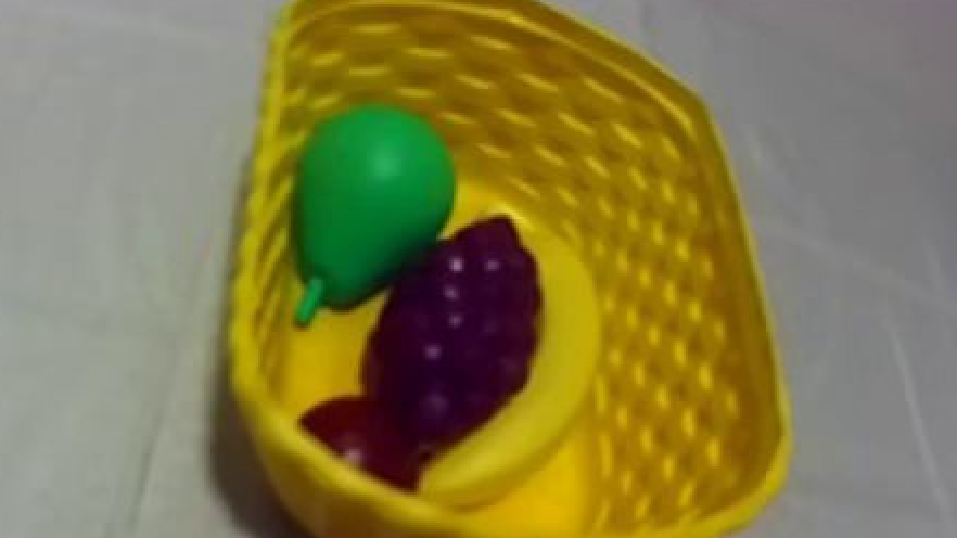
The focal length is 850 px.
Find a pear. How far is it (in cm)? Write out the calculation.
Pixel: (372, 189)
Opposite edges: (372, 105), (372, 296)
Apparent size = 296 - 105 = 191 px
True size ≈ 7.5 cm
Distance = focal length · true size / apparent size = 850 · 7.5 / 191 = 33.4 cm
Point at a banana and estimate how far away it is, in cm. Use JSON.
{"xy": [550, 398], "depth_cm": 33.3}
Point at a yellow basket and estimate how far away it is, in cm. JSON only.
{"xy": [699, 311], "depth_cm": 31.0}
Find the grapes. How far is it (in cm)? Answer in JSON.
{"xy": [454, 328], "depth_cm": 29.0}
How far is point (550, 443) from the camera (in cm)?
32.7
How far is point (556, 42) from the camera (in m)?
0.317
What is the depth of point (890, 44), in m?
0.557
